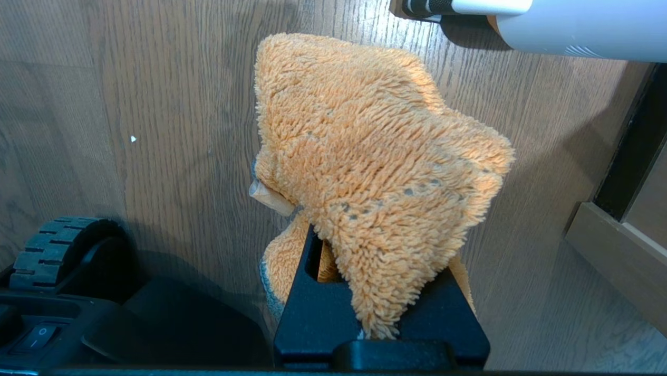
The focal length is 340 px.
The vector from the wooden ledge at pixel (618, 251) to point (591, 261) has a length of five centimetres.
The vector from point (546, 130) to point (489, 108) has a length of seven centimetres.
The vector from point (649, 293) to point (255, 263) has a length of forty-five centimetres.
The vector from point (73, 273) to point (166, 275) has a length of fourteen centimetres.
